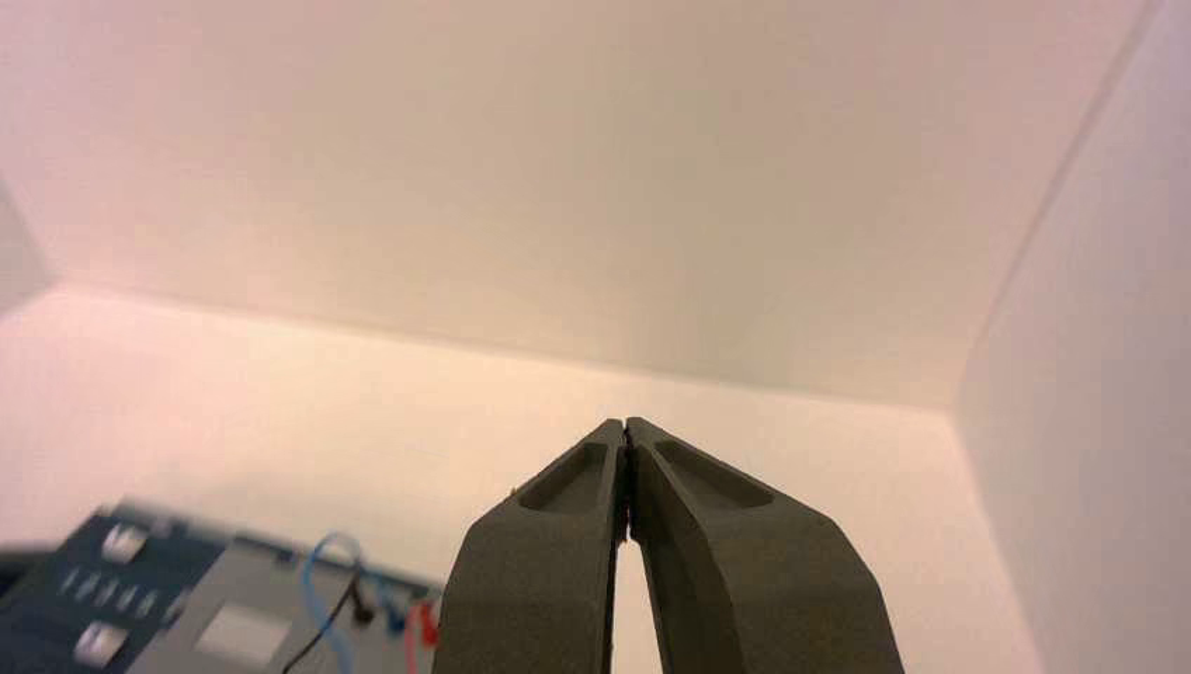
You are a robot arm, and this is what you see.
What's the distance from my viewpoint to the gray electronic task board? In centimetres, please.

37 cm.

